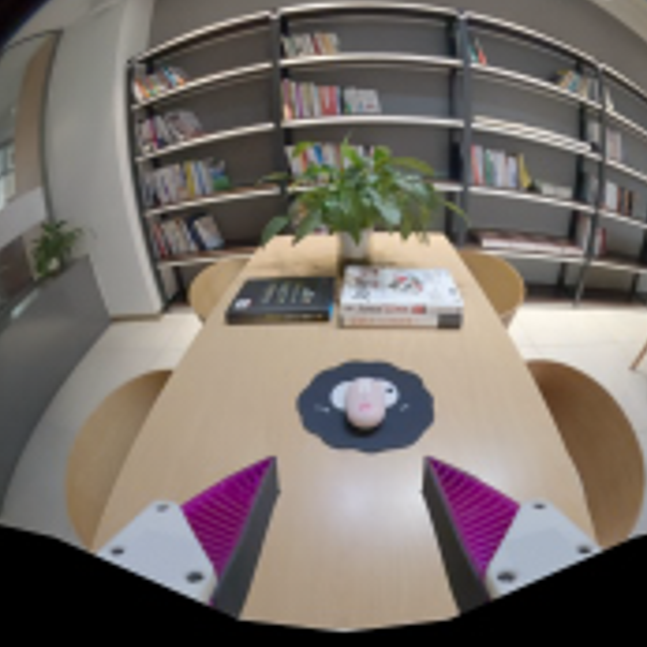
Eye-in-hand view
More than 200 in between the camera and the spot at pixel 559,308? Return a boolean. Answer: false
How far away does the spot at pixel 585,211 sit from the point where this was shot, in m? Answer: 1.856 m
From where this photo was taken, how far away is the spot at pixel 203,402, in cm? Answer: 54.5 cm
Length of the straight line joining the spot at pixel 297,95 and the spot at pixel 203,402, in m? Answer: 1.888 m
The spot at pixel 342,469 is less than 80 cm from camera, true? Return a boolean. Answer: true
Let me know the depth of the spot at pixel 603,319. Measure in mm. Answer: 1889 mm
